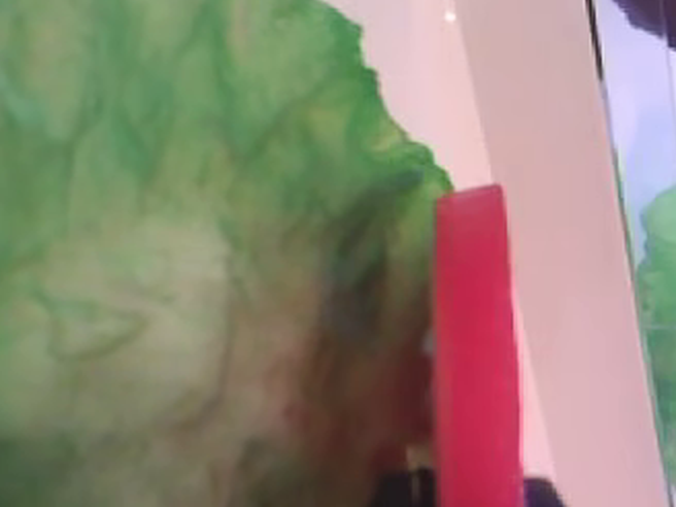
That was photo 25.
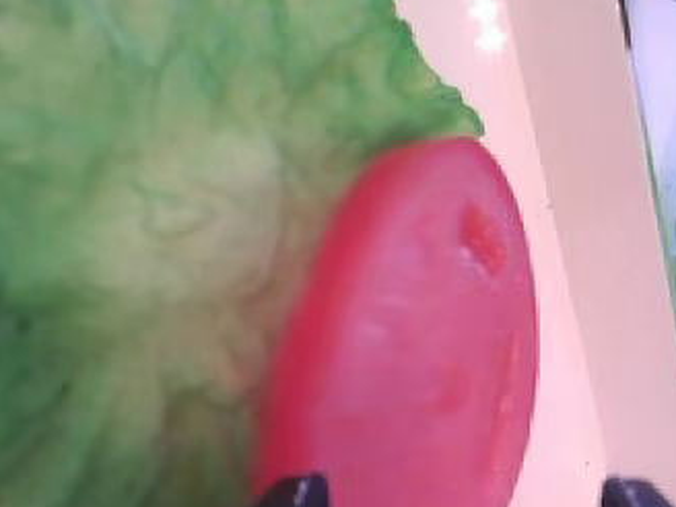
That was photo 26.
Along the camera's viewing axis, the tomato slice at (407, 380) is sixteen centimetres out.
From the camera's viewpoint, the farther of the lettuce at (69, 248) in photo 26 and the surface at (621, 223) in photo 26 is the surface at (621, 223) in photo 26.
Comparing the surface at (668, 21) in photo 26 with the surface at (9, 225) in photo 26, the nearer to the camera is the surface at (9, 225) in photo 26.
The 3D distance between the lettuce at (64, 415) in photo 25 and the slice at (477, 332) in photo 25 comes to five centimetres.
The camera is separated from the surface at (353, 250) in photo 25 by fifteen centimetres.
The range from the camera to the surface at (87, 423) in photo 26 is fifteen centimetres.
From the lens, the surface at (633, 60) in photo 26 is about twenty-one centimetres away.
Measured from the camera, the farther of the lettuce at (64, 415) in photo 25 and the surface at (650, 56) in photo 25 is the surface at (650, 56) in photo 25.
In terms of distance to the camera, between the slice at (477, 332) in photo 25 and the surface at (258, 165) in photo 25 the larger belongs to the surface at (258, 165) in photo 25.
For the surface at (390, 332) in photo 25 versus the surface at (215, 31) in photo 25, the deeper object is the surface at (390, 332) in photo 25.
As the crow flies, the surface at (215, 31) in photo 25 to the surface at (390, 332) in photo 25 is five centimetres.
